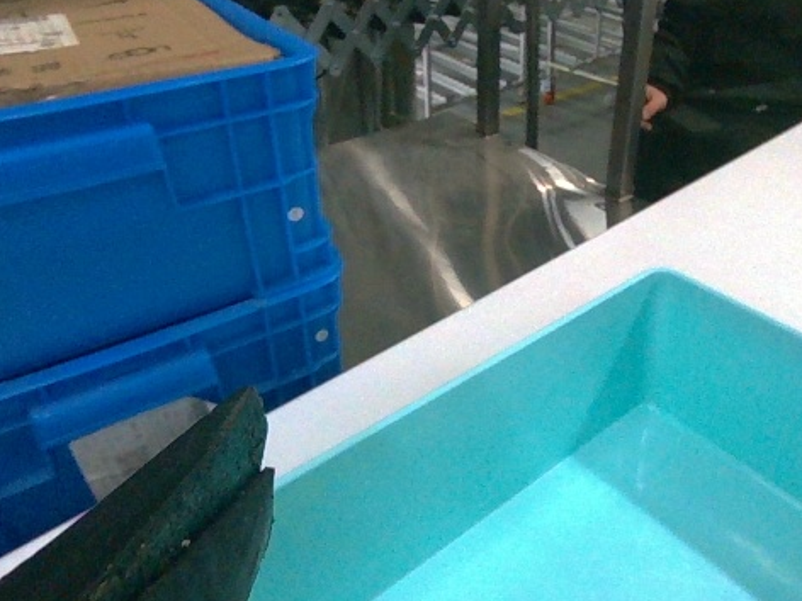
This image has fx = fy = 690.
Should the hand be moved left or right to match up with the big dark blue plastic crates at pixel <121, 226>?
left
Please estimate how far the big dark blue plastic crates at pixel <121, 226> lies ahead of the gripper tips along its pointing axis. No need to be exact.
about 11 in
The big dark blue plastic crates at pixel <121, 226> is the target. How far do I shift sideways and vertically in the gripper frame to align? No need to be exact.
left by 9 in, down by 5 in
